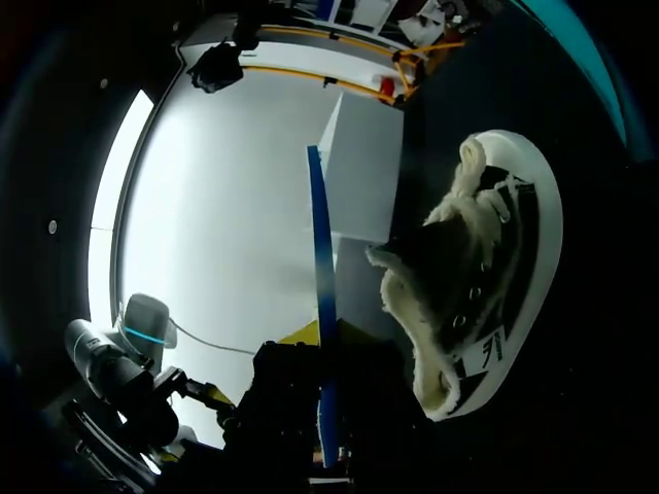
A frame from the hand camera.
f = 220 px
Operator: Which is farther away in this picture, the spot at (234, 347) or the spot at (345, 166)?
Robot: The spot at (234, 347) is deeper.
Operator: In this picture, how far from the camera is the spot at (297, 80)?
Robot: About 1.60 m.
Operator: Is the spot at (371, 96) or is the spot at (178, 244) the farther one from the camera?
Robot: That's the spot at (371, 96).
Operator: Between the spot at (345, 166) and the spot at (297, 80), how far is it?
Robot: Looks like 1.89 m.
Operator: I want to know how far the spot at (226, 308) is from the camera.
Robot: That's 1.44 m.
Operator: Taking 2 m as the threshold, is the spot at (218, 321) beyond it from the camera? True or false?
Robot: false
